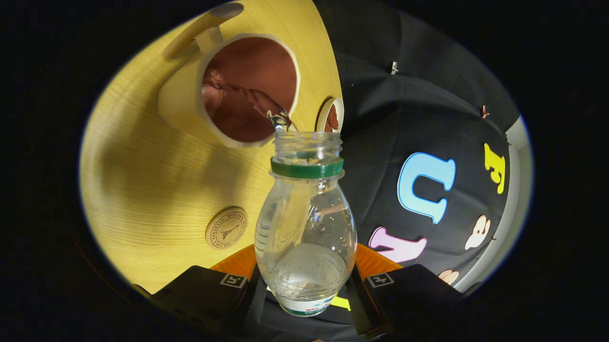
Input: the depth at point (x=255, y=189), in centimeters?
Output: About 30.8 centimeters.
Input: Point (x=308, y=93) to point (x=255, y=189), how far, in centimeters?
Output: Estimated: 31.8 centimeters.
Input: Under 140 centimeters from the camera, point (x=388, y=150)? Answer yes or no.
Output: yes
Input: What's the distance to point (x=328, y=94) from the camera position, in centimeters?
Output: The depth is 47.5 centimeters.
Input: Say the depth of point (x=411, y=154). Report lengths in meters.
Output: The depth is 0.551 meters.
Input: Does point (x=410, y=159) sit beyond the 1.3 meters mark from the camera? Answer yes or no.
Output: no
